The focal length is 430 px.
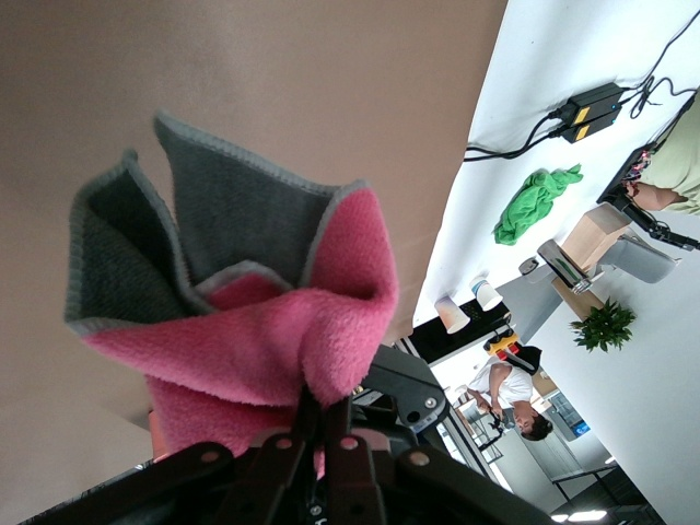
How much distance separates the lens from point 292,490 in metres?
0.10

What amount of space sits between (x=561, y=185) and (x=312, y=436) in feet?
3.21

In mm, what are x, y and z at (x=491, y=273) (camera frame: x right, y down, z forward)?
(409, 20, 1255)

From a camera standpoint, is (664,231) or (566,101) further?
(664,231)

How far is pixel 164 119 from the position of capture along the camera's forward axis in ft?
0.54

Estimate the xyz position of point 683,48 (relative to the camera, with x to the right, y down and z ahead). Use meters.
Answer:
(0.614, -0.407, 0.786)

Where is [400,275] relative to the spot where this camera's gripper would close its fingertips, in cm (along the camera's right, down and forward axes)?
(11.7, -4.4, 79.7)

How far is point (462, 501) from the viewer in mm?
95

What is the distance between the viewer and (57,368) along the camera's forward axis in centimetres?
61.8

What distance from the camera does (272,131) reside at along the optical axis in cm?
48.7

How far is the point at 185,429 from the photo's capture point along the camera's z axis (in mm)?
158

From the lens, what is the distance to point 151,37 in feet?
1.16

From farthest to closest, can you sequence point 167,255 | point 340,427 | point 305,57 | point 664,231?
1. point 664,231
2. point 305,57
3. point 167,255
4. point 340,427

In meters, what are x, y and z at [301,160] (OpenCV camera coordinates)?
(-0.067, -0.137, 0.542)

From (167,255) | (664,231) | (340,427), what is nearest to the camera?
(340,427)

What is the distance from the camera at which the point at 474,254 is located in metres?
1.07

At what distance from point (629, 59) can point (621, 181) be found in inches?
19.73

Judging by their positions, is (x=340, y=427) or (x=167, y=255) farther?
(x=167, y=255)

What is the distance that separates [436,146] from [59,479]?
1036 mm

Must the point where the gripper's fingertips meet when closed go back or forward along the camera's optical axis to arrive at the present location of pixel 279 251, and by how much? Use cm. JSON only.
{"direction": "forward", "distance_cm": 1.9}

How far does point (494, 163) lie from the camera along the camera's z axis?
78.0 centimetres

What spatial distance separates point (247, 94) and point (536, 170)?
66.2 cm

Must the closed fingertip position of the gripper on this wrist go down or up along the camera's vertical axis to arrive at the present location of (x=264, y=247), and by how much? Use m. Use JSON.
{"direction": "up", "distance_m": 0.071}

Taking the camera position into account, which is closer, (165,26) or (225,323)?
(225,323)

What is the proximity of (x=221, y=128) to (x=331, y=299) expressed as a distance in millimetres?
371

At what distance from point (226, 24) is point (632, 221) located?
1.21 m

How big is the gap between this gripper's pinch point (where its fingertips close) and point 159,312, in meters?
0.08
